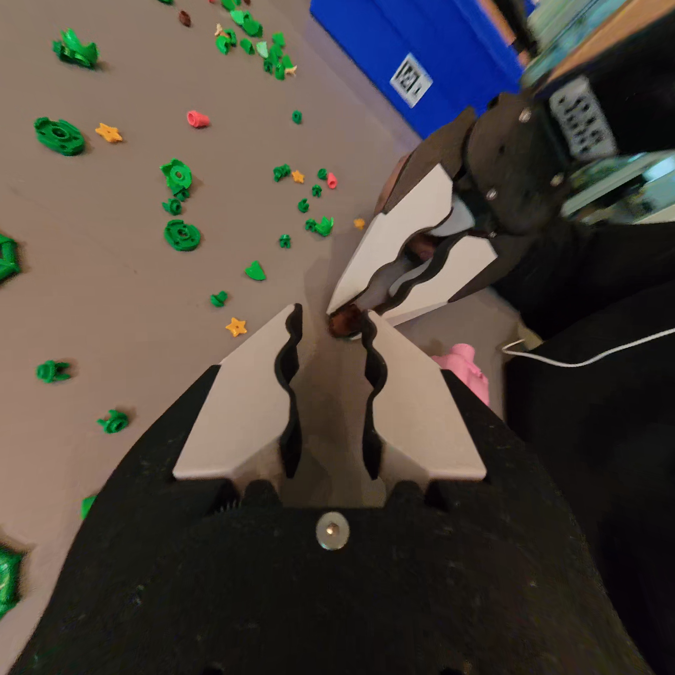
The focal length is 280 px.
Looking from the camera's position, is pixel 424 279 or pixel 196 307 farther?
pixel 424 279

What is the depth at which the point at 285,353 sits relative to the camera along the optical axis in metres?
0.101

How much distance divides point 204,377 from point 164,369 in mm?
47

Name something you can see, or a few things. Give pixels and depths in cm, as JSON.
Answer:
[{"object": "grey panel", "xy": [581, 120], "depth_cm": 13.6}, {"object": "white label", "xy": [410, 80], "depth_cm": 33.5}, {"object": "blue bin", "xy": [412, 55], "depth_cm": 31.6}]

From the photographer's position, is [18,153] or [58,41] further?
[58,41]

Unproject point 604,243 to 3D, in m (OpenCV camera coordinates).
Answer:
(0.293, -0.103, 0.311)

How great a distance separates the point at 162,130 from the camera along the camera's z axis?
0.162 meters

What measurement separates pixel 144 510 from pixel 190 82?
248 millimetres

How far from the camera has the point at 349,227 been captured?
231mm

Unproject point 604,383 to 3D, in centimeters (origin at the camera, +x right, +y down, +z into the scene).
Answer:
(21.3, 3.6, 22.7)

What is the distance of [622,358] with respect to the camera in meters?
0.225

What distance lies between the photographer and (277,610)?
0.041m

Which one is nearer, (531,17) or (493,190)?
(493,190)

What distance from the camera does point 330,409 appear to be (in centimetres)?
16.3

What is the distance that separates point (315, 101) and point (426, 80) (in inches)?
6.31

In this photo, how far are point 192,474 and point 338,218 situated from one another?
208mm

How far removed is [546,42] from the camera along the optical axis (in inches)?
147.85

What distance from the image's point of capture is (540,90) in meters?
0.154
